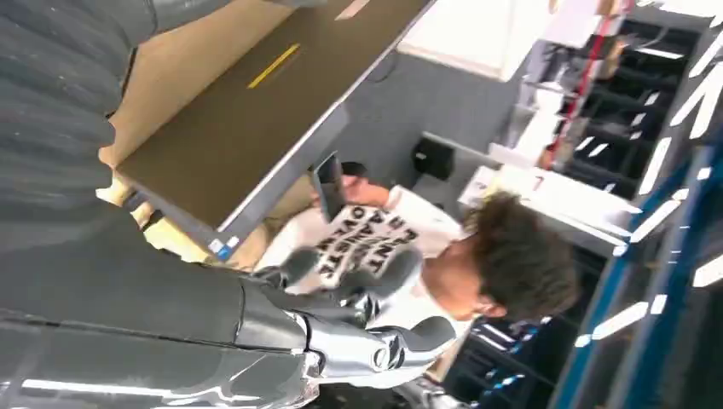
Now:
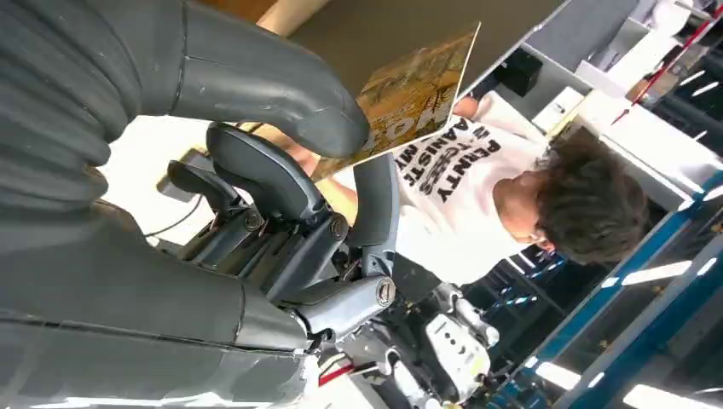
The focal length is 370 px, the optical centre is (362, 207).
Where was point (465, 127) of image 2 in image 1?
[380, 219]
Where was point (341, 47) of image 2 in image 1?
[174, 154]
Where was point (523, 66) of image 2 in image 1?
[438, 156]
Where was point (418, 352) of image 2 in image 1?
out of view
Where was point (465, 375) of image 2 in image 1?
out of view
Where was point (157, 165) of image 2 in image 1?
out of view
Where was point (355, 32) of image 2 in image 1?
[188, 139]
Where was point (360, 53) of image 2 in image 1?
[189, 156]
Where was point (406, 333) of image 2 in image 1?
out of view
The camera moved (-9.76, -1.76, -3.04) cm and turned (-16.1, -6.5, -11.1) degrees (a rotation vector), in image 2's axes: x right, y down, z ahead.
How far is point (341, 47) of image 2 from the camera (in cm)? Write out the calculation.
In image 1: (174, 154)
Lens distortion: small
With the camera's turn undone = (174, 154) rotated by (16.1, 6.5, 11.1) degrees = (233, 12)
Shift in x = 233 - 341 = -108 px
Pixels from centre = 233 - 362 = -129 px
Depth = (focal length * move right - pixels from centre * move ahead) / shift = (370 * (-9.76) - (-129) * (-3.04)) / (-108) = (-3611.2 - 392.16) / (-108) = -4003.36 / (-108) = 37.1 cm
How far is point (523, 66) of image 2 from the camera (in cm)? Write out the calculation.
In image 1: (438, 156)
Lens distortion: small
With the camera's turn undone = (438, 156) rotated by (16.1, 6.5, 11.1) degrees = (511, 62)
Shift in x = 511 - 523 = -12 px
Pixels from centre = 511 - 362 = 149 px
Depth = (focal length * move right - pixels from centre * move ahead) / shift = (370 * (-9.76) - 149 * (-3.04)) / (-12) = (-3611.2 - (-452.96)) / (-12) = -3158.24 / (-12) = 263.2 cm
